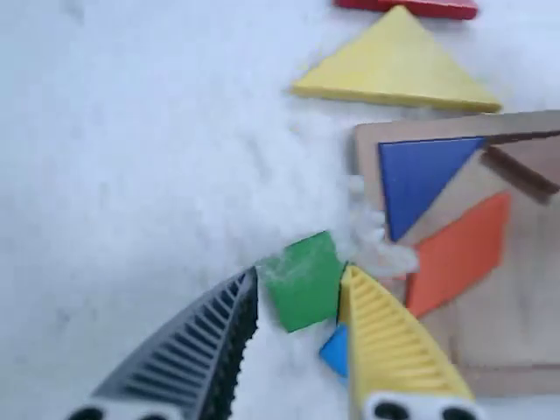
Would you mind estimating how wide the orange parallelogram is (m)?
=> 0.028 m
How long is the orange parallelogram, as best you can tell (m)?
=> 0.053 m
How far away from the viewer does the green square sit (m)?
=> 0.169 m
